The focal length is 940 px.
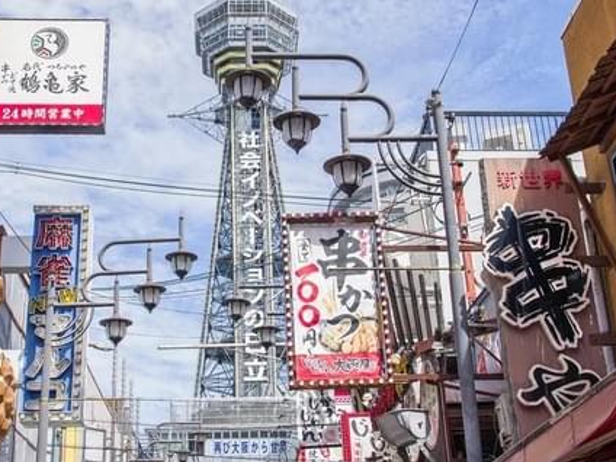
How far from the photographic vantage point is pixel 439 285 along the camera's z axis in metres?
22.0

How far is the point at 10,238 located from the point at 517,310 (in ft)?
49.8

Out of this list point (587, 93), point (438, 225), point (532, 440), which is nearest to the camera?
point (532, 440)

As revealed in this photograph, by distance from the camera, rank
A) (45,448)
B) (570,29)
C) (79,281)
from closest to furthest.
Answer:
(570,29)
(45,448)
(79,281)

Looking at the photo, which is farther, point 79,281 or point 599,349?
point 79,281

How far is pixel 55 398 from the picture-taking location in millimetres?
20058

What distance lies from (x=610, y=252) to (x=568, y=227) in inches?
32.1

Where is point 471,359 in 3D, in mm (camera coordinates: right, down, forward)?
(2051, 1616, 11952)

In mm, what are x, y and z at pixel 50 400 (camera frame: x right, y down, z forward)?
(-5376, 3530, 19401)

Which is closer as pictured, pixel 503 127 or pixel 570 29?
pixel 570 29

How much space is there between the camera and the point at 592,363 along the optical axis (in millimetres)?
10618

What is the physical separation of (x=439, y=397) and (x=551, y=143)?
234 inches

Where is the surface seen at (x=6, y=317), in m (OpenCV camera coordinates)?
(-7.77, 2.23, 23.91)

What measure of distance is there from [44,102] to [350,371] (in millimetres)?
6596

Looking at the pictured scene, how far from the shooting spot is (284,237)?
1518 centimetres

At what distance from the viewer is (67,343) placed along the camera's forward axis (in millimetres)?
20867

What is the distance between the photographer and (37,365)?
65.9 ft

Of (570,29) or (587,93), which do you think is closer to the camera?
(587,93)

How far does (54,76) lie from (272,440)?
92.9 ft

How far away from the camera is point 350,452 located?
22514mm

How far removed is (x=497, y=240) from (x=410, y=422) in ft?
13.3

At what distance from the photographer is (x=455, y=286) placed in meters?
12.0

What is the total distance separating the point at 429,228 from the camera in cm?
2637
